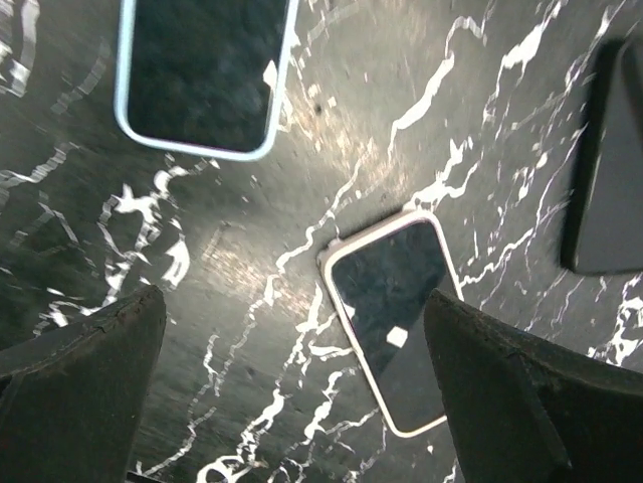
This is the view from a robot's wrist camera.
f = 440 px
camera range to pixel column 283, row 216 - 0.24 m.
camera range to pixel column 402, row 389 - 0.29 m.
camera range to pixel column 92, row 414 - 0.10 m.
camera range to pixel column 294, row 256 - 0.25 m.
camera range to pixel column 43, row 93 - 0.20 m.
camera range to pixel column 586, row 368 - 0.08 m.
